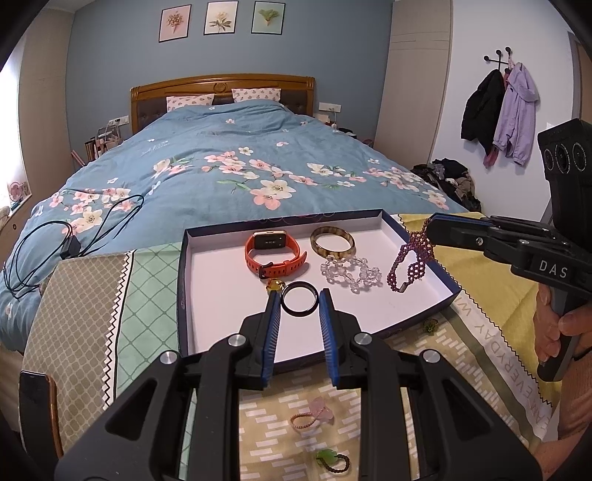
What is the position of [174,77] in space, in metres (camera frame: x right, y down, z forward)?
(-1.155, -1.509, 1.496)

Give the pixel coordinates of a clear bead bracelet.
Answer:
(350, 273)

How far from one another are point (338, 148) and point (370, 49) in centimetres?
182.6

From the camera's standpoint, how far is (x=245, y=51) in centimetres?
155.9

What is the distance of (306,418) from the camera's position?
0.136 m

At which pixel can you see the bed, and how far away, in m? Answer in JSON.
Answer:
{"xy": [222, 174], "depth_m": 0.567}

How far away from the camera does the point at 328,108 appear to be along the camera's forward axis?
2.134m

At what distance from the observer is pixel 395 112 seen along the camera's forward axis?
2028 mm

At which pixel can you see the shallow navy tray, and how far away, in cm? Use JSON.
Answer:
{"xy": [180, 281], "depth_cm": 19.9}

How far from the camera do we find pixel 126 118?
152.7cm

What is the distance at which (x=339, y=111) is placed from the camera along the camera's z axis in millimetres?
2183

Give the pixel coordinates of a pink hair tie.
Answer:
(311, 418)

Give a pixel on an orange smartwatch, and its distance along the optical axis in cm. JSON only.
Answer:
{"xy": [274, 254], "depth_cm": 28.4}

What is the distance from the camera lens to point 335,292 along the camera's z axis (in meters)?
0.244

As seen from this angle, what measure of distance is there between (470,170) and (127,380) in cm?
204.6

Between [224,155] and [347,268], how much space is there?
63.1 cm

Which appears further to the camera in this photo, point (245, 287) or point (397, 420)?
point (245, 287)

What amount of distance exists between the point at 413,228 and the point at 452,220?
0.263m

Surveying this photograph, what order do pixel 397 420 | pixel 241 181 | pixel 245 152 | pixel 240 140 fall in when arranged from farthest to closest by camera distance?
pixel 240 140 → pixel 245 152 → pixel 241 181 → pixel 397 420

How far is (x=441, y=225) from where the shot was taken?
132 millimetres

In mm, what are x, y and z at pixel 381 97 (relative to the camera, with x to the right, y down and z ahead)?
(970, -1643, 2170)

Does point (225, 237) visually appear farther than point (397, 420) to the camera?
Yes

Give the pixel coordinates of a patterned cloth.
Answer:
(85,296)
